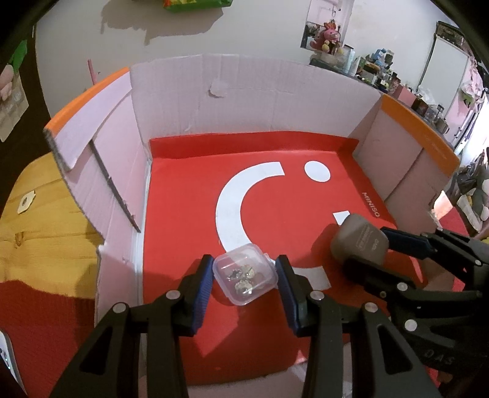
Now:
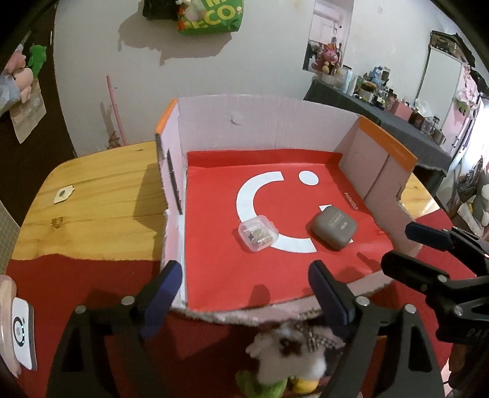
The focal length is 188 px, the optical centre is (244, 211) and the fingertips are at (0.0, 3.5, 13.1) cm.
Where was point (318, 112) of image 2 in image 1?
[330, 84]
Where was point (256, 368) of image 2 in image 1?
out of view
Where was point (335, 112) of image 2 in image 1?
[352, 85]
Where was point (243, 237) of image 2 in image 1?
[220, 282]
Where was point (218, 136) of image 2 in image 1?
[193, 114]
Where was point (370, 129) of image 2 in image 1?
[397, 113]
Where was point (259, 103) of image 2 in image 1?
[250, 67]
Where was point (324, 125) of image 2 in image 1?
[336, 102]
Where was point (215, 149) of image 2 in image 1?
[189, 133]
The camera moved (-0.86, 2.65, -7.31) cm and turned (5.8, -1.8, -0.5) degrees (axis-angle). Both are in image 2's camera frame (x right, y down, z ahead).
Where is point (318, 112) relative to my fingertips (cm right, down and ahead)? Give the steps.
Same point in image 1: (330, 84)
Lens distortion: too large to triangulate
Estimated depth ≈ 23.2 cm
Right of the camera ≈ 10.8 cm
Down from the camera ≈ -14.5 cm
Offset = (right, down, depth) - fingertips = (10.8, -14.5, 23.2) - (0.0, 3.5, 13.1) = (10.8, -18.0, 10.1) cm
Would the fingertips close on that exact spot? no
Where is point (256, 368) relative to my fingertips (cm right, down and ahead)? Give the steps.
Same point in image 1: out of view, so can't triangulate
Estimated depth ≈ 11.5 cm
Right of the camera ≈ 1.0 cm
Down from the camera ≈ 12.8 cm
Offset = (right, down, depth) - fingertips = (1.0, 12.8, 11.5) - (0.0, 3.5, 13.1) = (1.0, 9.3, -1.6) cm
Would the fingertips close on that exact spot? no
